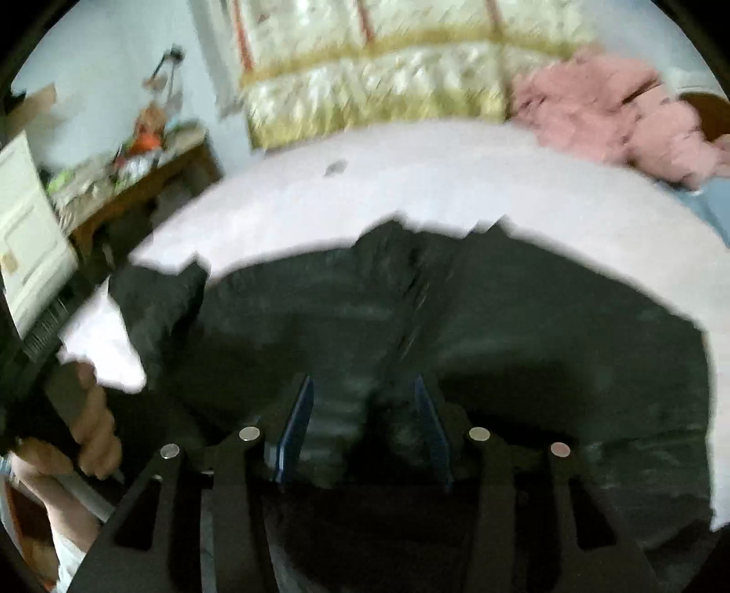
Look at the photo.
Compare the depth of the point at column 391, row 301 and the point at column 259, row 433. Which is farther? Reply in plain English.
The more distant is the point at column 391, row 301.
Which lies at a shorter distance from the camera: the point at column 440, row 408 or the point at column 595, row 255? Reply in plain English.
The closer one is the point at column 440, row 408.
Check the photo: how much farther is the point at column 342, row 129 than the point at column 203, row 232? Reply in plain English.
I'd say 47.9 centimeters.
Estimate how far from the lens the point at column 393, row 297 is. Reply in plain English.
25.1 centimeters, roughly.
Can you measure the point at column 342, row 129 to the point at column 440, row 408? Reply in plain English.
That's roughly 125.2 centimeters.
